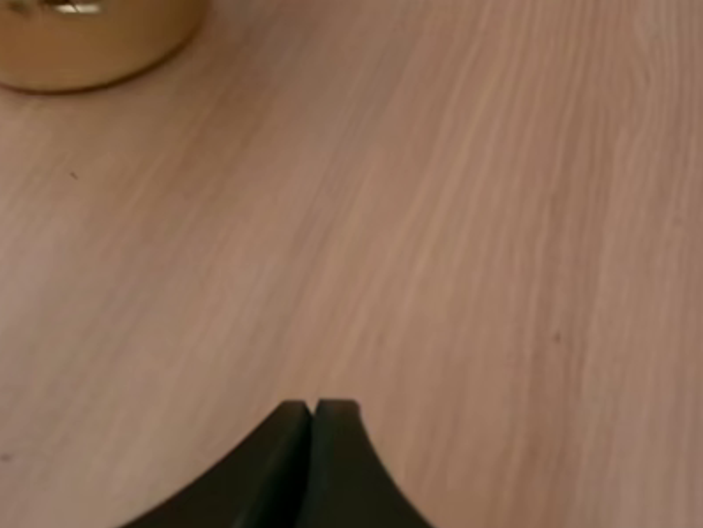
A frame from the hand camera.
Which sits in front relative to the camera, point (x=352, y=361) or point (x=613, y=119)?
point (x=352, y=361)
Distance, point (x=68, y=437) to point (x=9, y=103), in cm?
17 cm
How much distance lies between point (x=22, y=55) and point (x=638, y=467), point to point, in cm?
29 cm
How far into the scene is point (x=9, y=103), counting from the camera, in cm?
32 cm
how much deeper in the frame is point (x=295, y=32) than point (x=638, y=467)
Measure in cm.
12 cm
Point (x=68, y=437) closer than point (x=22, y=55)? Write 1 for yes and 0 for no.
1
